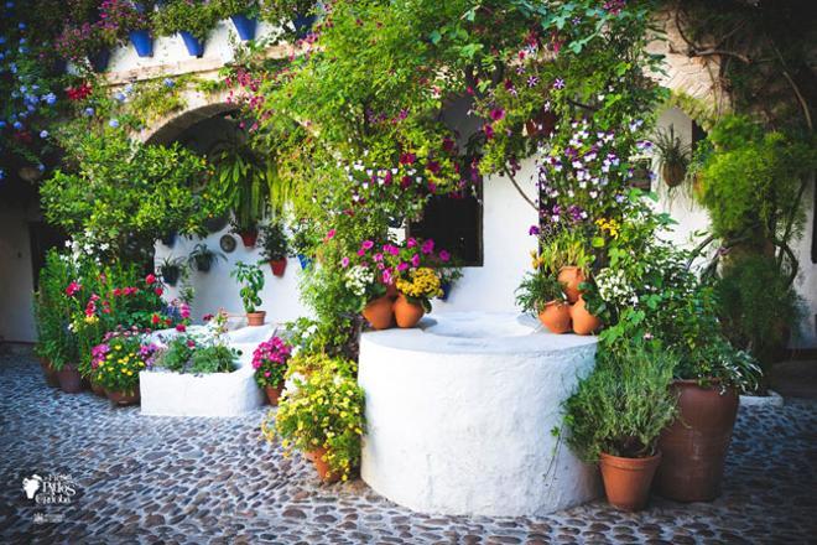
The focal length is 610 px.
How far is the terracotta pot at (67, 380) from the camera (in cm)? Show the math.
Opposite edges: (69, 364), (69, 393)
Physical size ≈ 32.6 cm
Size in pixels = 393 - 364 = 29 px
Distance = focal length × physical size / size in pixels = 610 × 32.6 / 29 = 685.7 cm
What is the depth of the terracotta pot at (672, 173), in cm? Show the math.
Opposite edges: (672, 161), (672, 187)
Physical size ≈ 28.3 cm
Size in pixels = 187 - 161 = 26 px
Distance = focal length × physical size / size in pixels = 610 × 28.3 / 26 = 664.0 cm
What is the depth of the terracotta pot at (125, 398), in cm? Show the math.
Opposite edges: (108, 398), (139, 394)
Physical size ≈ 32.3 cm
Size in pixels = √((139 - 108)² + (398 - 394)²) = 31 px
Distance = focal length × physical size / size in pixels = 610 × 32.3 / 31 = 635.6 cm
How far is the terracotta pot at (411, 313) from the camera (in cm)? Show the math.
Opposite edges: (401, 294), (401, 328)
Physical size ≈ 24.3 cm
Size in pixels = 328 - 294 = 34 px
Distance = focal length × physical size / size in pixels = 610 × 24.3 / 34 = 436.0 cm
